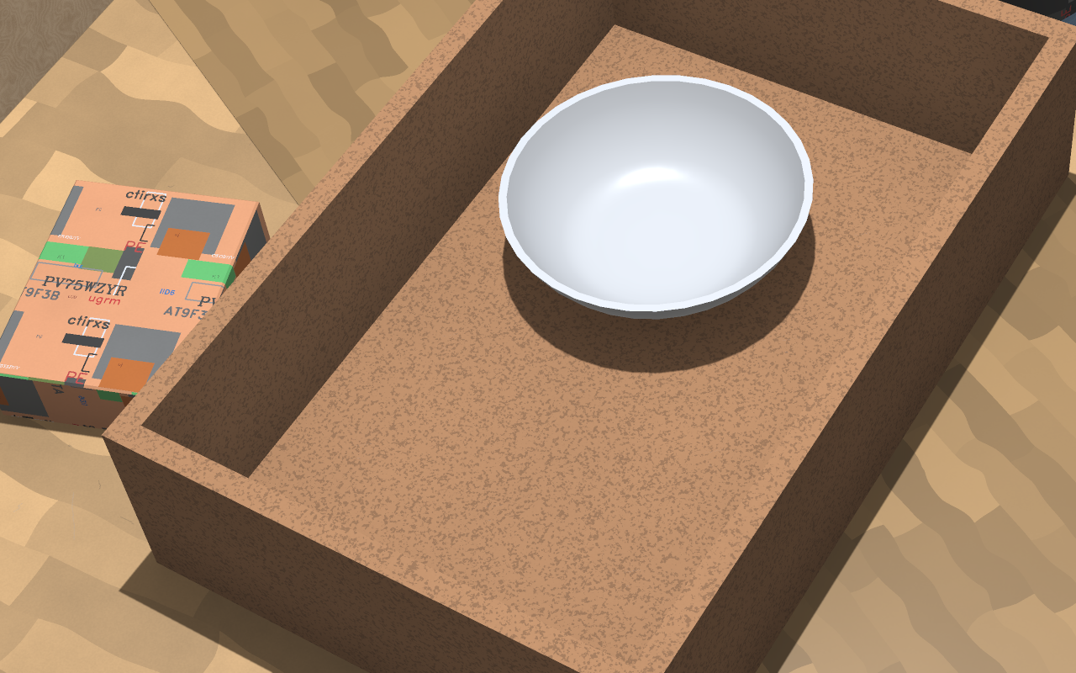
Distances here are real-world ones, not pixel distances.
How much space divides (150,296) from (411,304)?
0.10 m

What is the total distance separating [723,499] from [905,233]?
0.436ft

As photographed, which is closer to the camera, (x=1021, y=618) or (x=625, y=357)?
(x=1021, y=618)

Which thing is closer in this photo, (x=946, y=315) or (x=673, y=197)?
(x=946, y=315)

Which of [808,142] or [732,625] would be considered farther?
[808,142]

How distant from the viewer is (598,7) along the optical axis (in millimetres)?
907

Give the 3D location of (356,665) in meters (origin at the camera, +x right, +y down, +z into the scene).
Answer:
(-0.060, 0.108, 0.758)

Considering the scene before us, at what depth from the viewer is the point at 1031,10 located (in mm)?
840

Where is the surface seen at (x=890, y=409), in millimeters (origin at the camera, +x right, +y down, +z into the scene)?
(117, 24, 764)

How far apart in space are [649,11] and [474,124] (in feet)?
0.33

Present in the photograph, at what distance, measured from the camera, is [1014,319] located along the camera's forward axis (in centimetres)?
81.8

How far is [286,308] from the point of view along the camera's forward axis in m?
0.79

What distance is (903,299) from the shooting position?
0.73m

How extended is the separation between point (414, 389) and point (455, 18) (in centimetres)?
19.1

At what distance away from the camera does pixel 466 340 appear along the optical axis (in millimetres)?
834

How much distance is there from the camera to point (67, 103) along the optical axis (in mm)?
937

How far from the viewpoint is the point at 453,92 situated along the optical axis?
831 mm
